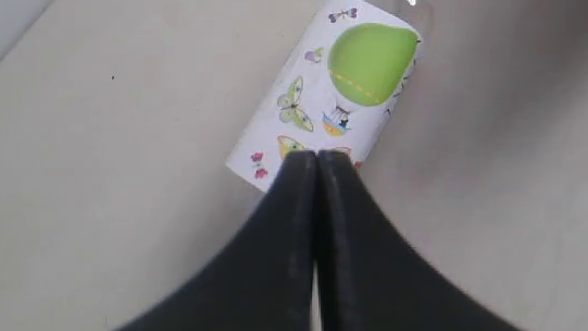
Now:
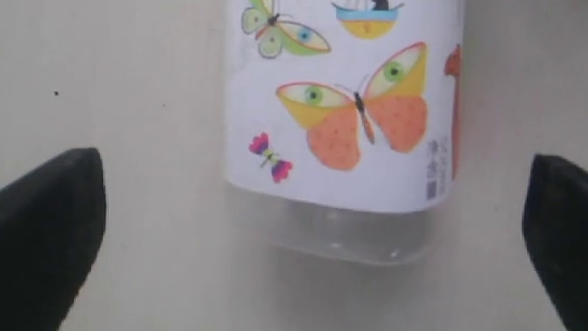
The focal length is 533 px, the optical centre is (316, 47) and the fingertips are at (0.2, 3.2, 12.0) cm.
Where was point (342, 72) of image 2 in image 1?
[312, 143]
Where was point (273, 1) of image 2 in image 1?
[298, 98]
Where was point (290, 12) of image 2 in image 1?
[303, 106]
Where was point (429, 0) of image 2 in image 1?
[362, 133]
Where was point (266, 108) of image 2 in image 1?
[269, 142]
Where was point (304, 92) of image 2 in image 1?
[291, 143]
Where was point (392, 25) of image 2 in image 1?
[342, 135]
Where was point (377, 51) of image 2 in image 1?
[331, 142]
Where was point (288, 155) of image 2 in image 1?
[267, 167]
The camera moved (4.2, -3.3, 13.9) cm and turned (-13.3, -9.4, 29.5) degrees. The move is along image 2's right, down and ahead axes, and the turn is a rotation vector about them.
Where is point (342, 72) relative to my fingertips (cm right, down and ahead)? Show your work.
Match in image 1: (312, 143)
Lens distortion: small
Without the rotation = (312, 143) rotated by (13.3, 9.4, -29.5) degrees = (413, -9)
Disparity in y = -9 − 72 = -81 px
Pixels from centre = -9 − 47 = -56 px
Depth = (focal length × move down − pixels from centre × move ahead) / disparity = (533 × (-3.3) − (-56) × 13.9) / (-81) = (-1758.9 − (-778.4)) / (-81) = -980.5 / (-81) = 12.1 cm
Right of the camera = (x − centre x) × depth / focal length = (342 − 316) × 12.1 / 533 = 0.6 cm
Down from the camera = (y − centre y) × depth / focal length = (72 − 47) × 12.1 / 533 = 0.6 cm
Offset = (right, down, depth) − fingertips = (0.6, 0.6, 12.1) − (0.2, 3.2, 12.0) = (0.4, -2.6, 0.1) cm
If I closed now, would that point be between the fingertips? no
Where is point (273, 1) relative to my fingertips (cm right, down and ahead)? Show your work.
Match in image 1: (298, 98)
Lens distortion: small
Without the rotation = (298, 98) rotated by (13.3, 9.4, -29.5) degrees = (379, -41)
Disparity in x = 379 − 273 = 106 px
Pixels from centre = 379 − 316 = 63 px
Depth = (focal length × move right − pixels from centre × move ahead) / disparity = (533 × 4.2 − 63 × 13.9) / 106 = (2238.6 − 875.7) / 106 = 1362.9 / 106 = 12.9 cm
Right of the camera = (x − centre x) × depth / focal length = (273 − 316) × 12.9 / 533 = -1.0 cm
Down from the camera = (y − centre y) × depth / focal length = (1 − 47) × 12.9 / 533 = -1.1 cm
Offset = (right, down, depth) − fingertips = (-1.0, -1.1, 12.9) − (0.2, 3.2, 12.0) = (-1.2, -4.3, 0.9) cm
If I closed now, would that point be between the fingertips? no
